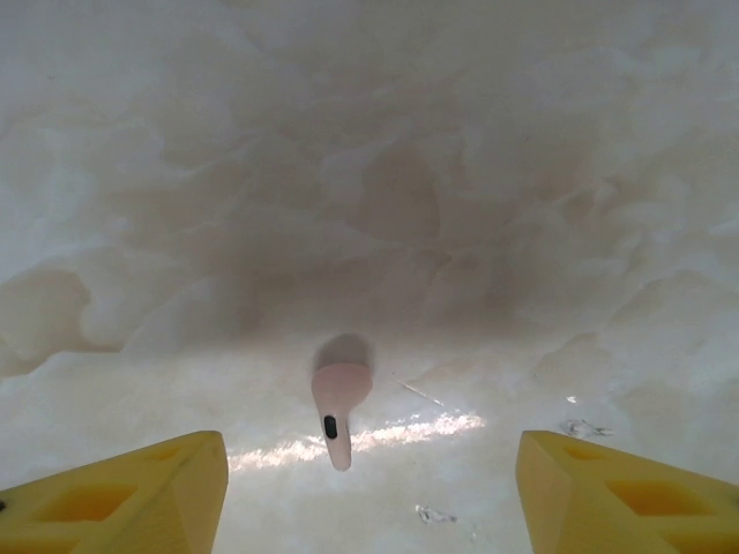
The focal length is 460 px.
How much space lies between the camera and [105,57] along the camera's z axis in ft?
0.364

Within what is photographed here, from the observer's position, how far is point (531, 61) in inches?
4.58

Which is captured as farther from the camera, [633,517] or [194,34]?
[194,34]

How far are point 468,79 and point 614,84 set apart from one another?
3.9 cm

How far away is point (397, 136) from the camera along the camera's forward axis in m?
0.118

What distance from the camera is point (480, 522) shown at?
0.141 metres

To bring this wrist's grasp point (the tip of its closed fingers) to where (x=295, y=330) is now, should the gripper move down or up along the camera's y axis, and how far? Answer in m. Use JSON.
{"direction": "up", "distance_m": 0.022}

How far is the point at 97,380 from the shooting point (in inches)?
4.96

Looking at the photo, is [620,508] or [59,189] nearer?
[620,508]

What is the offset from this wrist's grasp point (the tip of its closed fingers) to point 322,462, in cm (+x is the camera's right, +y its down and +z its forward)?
(-1.5, 1.8, 4.1)

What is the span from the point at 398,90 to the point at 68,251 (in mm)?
96

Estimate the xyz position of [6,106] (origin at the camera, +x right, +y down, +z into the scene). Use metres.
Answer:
(-0.090, -0.044, 0.112)

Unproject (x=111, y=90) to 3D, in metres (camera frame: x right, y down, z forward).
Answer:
(-0.065, -0.048, 0.112)

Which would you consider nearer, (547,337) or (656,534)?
(656,534)

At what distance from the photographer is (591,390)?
13.4cm

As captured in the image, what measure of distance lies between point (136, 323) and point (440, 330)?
8.4cm

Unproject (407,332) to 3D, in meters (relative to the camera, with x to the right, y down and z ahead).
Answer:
(0.010, 0.014, 0.128)

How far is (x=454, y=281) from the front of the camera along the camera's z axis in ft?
0.414

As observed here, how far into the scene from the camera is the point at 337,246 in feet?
0.402

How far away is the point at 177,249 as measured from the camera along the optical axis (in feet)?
0.395

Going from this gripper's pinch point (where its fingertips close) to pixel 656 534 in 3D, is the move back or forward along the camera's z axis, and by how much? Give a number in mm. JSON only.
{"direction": "back", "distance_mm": 37}

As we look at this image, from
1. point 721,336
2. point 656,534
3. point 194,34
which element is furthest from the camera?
point 721,336

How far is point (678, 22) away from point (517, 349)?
95mm

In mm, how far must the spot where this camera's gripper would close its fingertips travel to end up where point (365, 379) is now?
32

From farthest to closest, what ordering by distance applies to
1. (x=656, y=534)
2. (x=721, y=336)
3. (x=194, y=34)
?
(x=721, y=336)
(x=194, y=34)
(x=656, y=534)

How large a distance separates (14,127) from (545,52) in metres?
0.136

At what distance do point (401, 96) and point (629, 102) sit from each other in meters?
0.061
